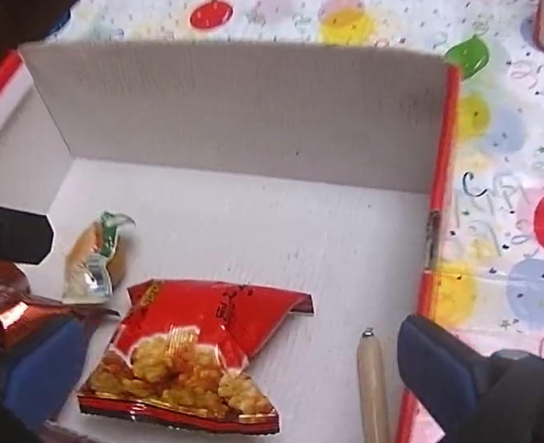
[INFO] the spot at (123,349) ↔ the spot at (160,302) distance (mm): 29
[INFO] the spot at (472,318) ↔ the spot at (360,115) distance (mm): 128
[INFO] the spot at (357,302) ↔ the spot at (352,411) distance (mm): 63
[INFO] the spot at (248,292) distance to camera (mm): 297
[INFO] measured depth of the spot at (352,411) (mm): 294
